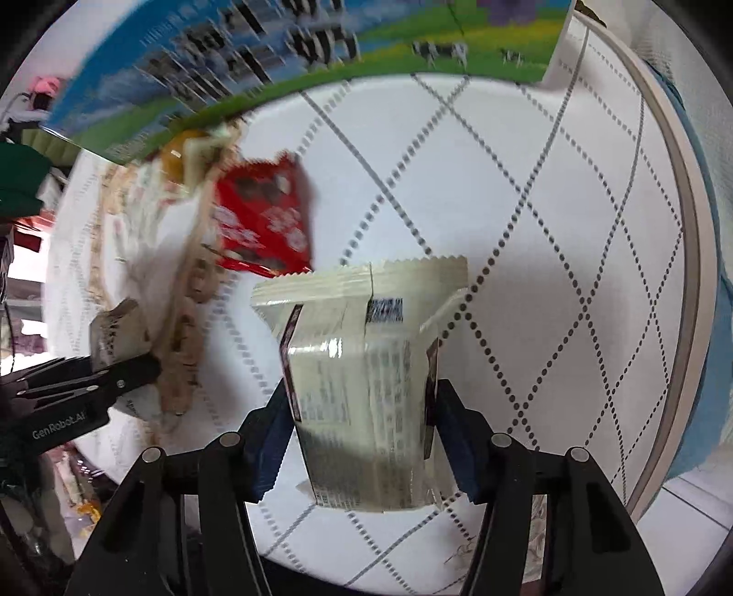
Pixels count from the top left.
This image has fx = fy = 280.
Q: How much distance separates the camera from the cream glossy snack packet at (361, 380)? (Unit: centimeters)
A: ~8.8 cm
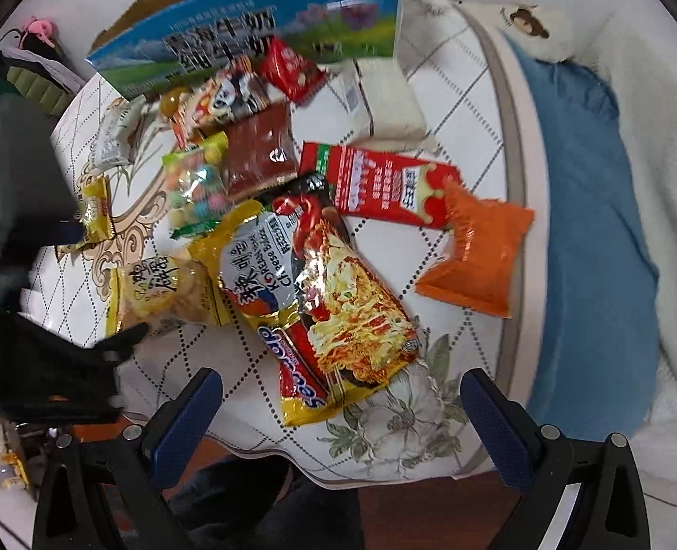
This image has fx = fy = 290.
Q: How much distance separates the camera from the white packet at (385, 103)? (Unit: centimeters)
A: ~23.0 cm
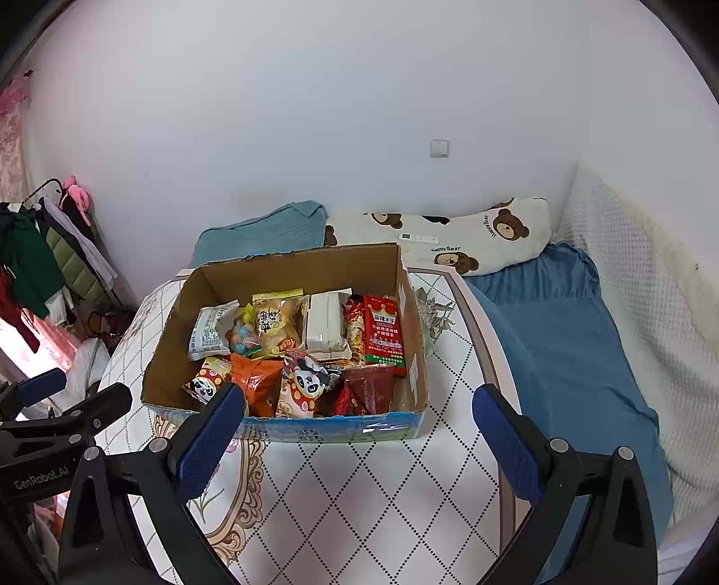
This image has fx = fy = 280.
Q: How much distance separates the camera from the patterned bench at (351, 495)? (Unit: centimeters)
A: ~25.7 cm
